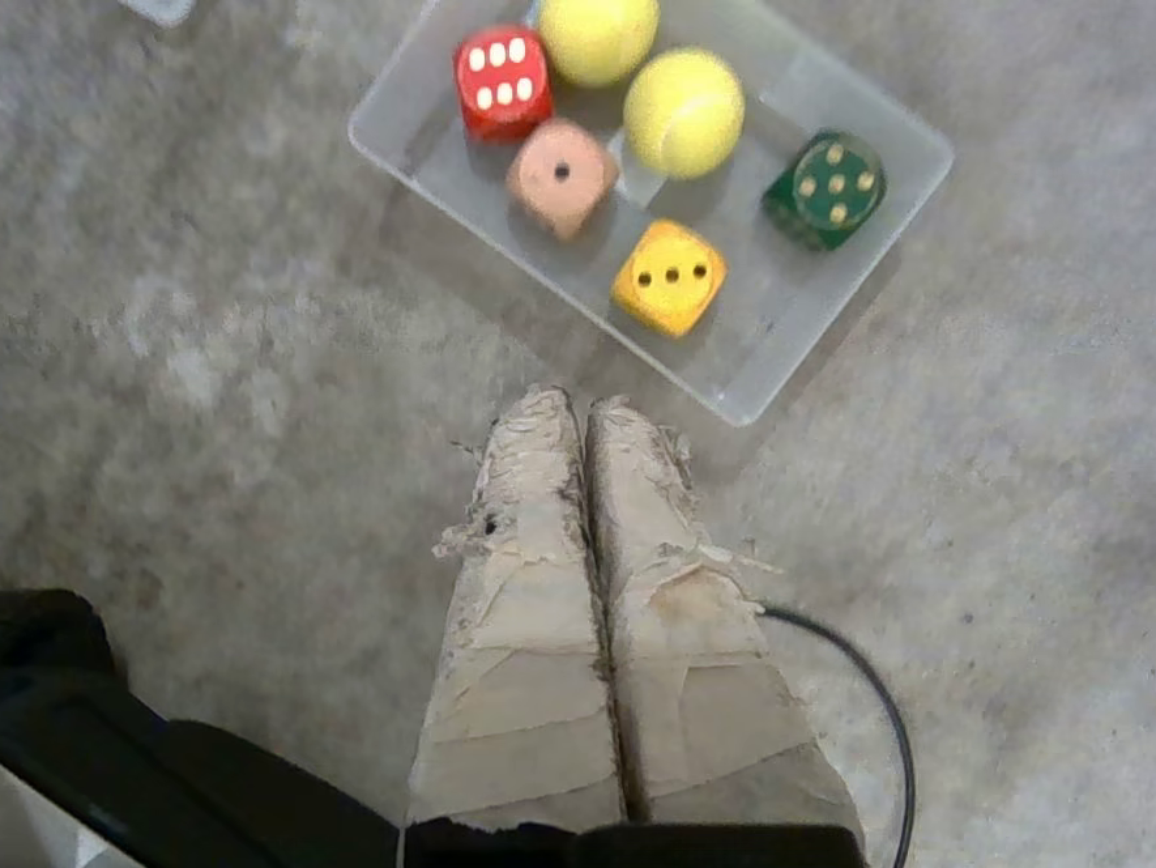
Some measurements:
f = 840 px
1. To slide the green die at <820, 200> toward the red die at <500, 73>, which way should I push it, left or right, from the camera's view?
left
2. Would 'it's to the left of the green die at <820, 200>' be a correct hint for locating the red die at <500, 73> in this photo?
yes
